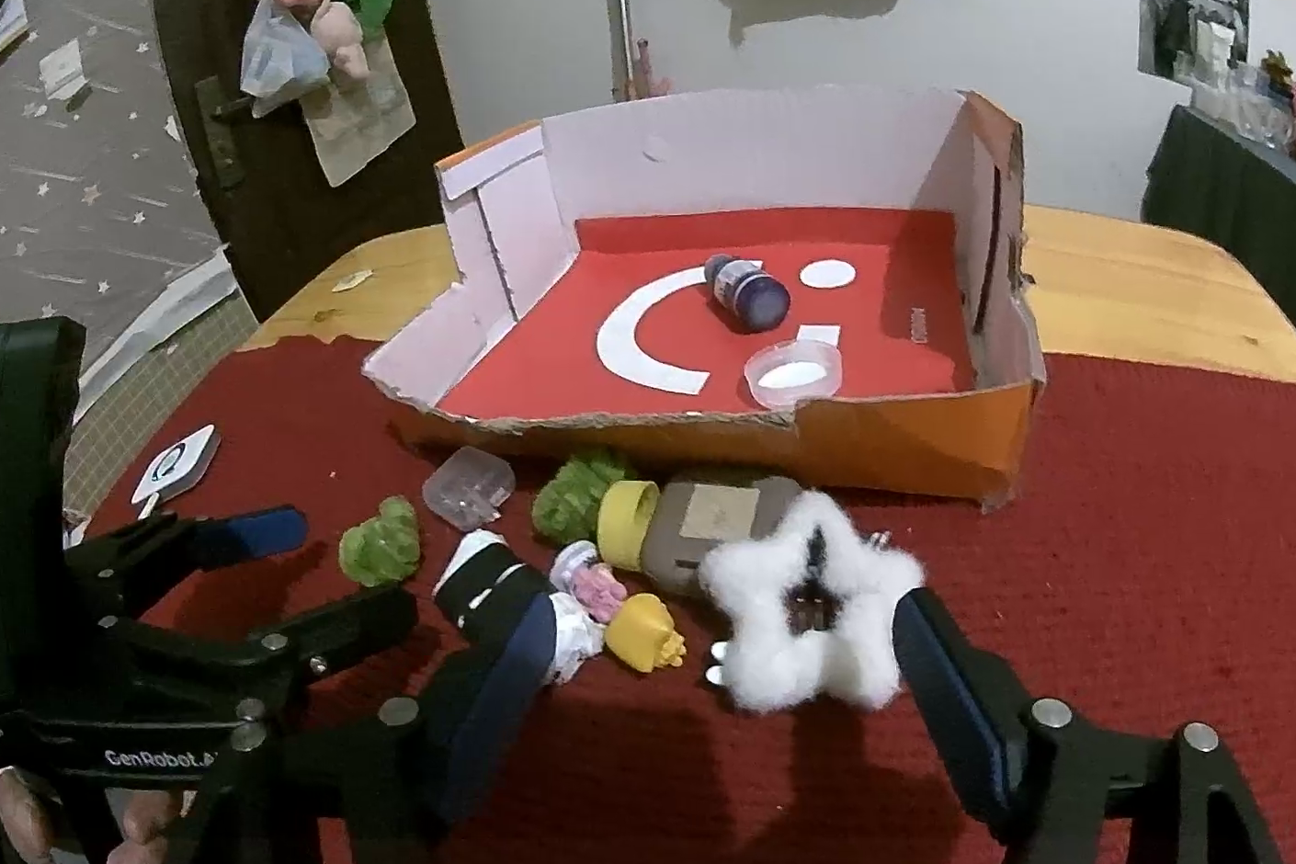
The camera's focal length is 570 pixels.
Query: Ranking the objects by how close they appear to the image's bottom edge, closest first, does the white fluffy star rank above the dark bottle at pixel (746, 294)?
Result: Yes.
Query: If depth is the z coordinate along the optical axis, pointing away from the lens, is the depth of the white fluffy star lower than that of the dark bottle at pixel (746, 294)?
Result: Yes.
